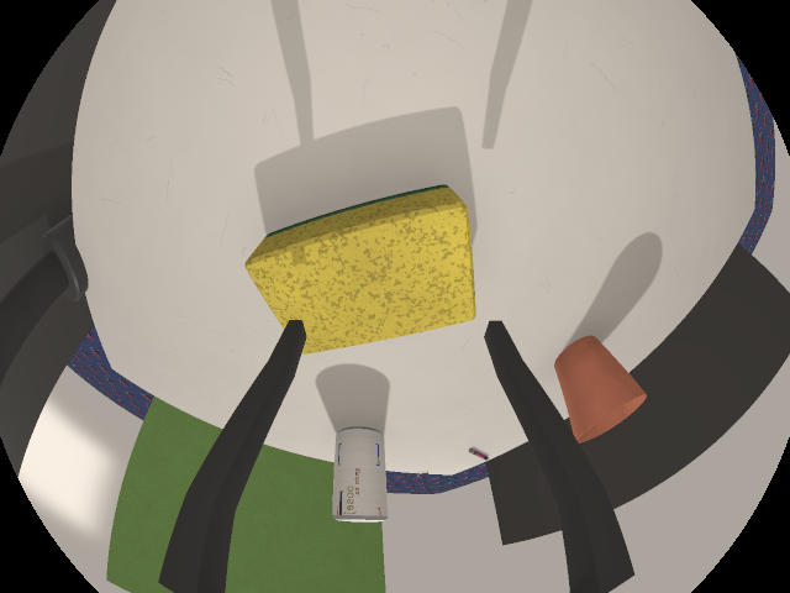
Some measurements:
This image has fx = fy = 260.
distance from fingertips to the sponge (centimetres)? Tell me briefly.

The sponge sits 3.1 centimeters from the gripper's fingertips.

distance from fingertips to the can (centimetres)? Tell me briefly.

The can sits 23.6 centimeters from the gripper's fingertips.

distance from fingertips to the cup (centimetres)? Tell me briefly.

The cup sits 20.6 centimeters from the gripper's fingertips.

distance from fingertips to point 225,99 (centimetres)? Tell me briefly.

Point 225,99 sits 15.3 centimeters from the gripper's fingertips.

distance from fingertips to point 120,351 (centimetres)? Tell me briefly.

Point 120,351 sits 39.6 centimeters from the gripper's fingertips.

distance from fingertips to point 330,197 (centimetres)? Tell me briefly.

Point 330,197 sits 8.1 centimeters from the gripper's fingertips.

